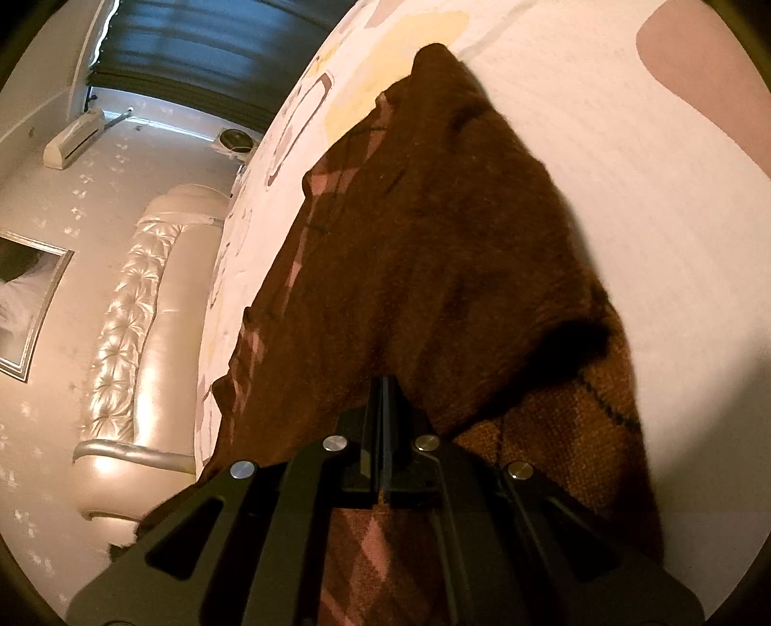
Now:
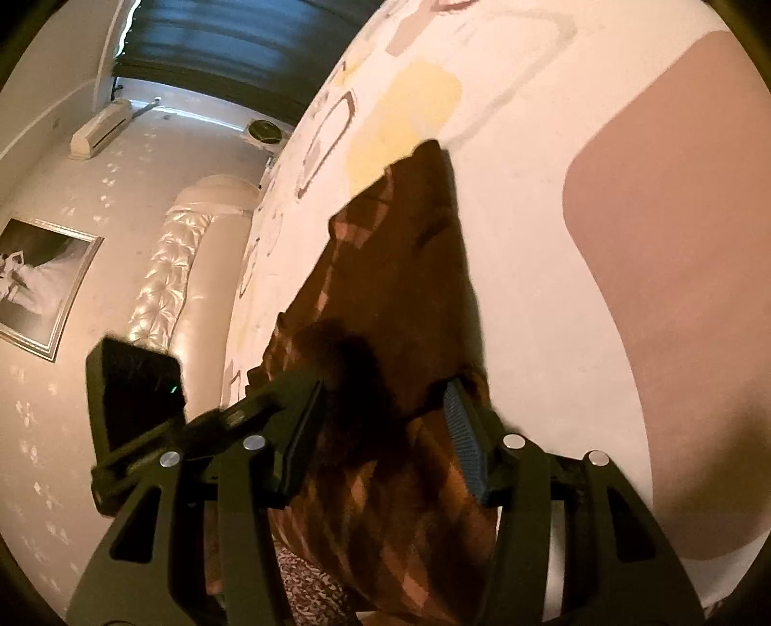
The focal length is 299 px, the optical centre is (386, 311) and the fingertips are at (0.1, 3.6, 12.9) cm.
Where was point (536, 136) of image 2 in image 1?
[581, 25]
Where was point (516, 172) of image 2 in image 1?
[567, 56]
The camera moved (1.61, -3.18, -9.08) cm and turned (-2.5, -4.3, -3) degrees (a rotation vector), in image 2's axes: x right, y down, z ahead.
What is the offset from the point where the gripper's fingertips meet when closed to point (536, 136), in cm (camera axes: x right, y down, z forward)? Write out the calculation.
In image 1: (581, 25)
Lens distortion: too large to triangulate
Depth ~ 14.4 cm
Right of the camera ~ 9.3 cm
Down from the camera ~ -10.9 cm
Offset = (right, down, depth) - fingertips = (9.3, -10.9, 14.4) - (0.1, 3.6, 12.9) = (9.2, -14.5, 1.5) cm
Between the fingers? no
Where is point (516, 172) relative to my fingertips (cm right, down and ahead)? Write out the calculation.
In image 1: (567, 56)
Lens distortion: too large to triangulate
Depth ~ 15.5 cm
Right of the camera ~ 7.9 cm
Down from the camera ~ -8.5 cm
Offset = (right, down, depth) - fingertips = (7.9, -8.5, 15.5) - (0.1, 3.6, 12.9) = (7.8, -12.1, 2.6) cm
Between the fingers? no
